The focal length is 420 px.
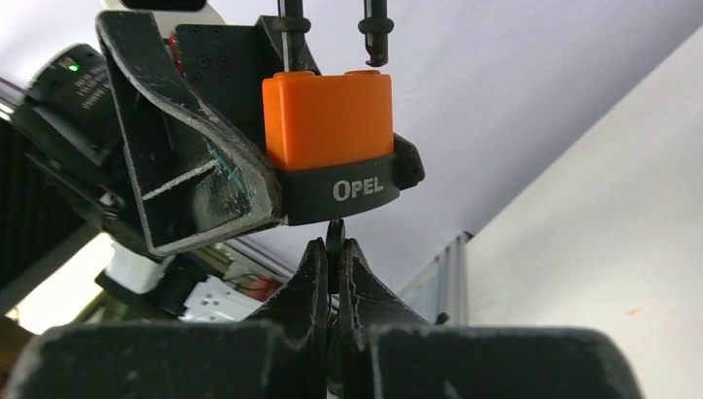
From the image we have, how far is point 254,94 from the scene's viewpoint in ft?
0.655

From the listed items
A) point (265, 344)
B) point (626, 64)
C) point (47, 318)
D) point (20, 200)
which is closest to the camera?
point (265, 344)

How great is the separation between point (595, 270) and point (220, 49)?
38.7cm

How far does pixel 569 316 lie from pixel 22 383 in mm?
447

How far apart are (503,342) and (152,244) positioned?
154 mm

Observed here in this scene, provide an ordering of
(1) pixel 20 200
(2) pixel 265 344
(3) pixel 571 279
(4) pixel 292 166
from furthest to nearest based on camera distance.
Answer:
(1) pixel 20 200, (3) pixel 571 279, (4) pixel 292 166, (2) pixel 265 344

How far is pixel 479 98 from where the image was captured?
59.4 cm

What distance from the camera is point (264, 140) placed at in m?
0.198

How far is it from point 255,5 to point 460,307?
509 mm

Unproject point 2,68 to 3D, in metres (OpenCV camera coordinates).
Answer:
(-0.627, -0.235, 0.728)

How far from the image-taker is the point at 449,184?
0.679 metres

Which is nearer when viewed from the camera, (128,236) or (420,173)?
(420,173)

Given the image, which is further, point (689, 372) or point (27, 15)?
point (27, 15)

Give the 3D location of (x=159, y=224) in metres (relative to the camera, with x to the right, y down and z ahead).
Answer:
(-0.075, 0.010, 0.161)

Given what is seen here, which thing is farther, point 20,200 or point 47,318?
point 47,318

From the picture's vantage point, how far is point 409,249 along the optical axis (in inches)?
30.23

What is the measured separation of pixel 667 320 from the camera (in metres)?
0.314

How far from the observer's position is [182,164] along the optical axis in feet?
0.533

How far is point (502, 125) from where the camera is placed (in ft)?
1.996

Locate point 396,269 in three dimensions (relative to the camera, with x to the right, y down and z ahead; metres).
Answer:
(0.084, 0.133, 0.802)

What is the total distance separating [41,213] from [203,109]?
13.053 ft

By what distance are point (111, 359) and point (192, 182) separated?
127 mm

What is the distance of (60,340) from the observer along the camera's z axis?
33 millimetres
